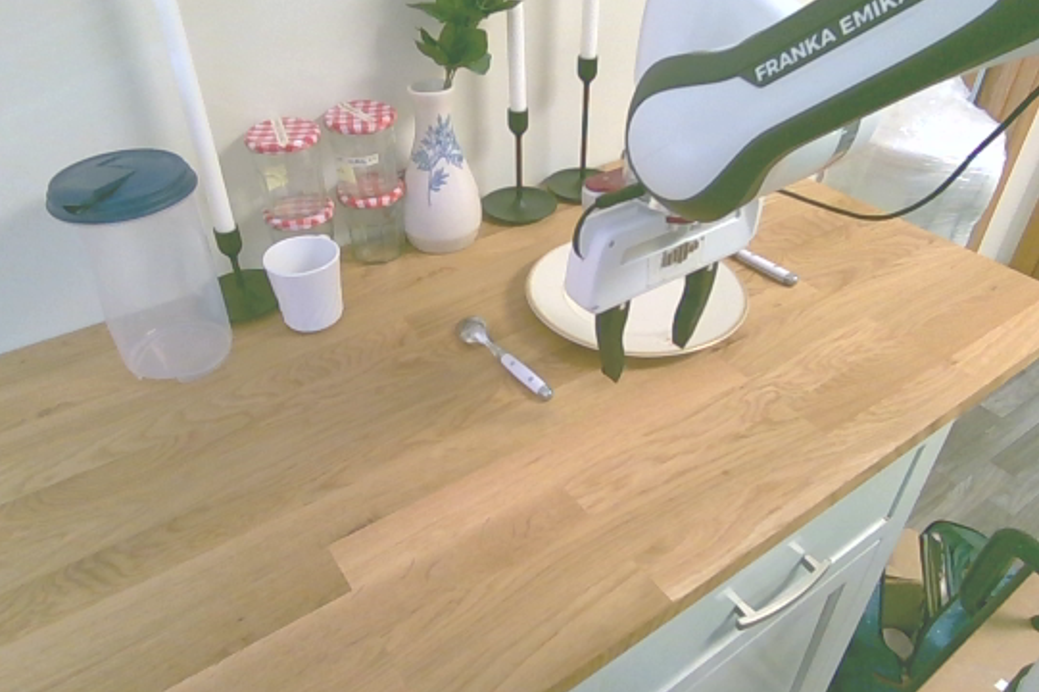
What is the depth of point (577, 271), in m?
0.59
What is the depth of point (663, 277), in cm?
63.6
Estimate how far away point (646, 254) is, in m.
0.61
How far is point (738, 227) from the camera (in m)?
0.66
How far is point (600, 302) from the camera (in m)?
0.60
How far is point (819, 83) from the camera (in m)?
0.37
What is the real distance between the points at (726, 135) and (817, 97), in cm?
5.1
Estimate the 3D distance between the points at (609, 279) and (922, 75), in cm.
28.7
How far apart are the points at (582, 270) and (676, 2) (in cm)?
19.8
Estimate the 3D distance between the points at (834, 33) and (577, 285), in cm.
28.1
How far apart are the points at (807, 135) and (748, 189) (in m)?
0.05
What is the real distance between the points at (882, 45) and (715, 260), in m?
0.33
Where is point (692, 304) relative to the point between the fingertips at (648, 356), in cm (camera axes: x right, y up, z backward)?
3.8, 4.9, 1.5
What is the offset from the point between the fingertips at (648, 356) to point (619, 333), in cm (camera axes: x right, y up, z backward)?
-3.7, 2.2, 6.4
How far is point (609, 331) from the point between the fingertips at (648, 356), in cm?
7.8
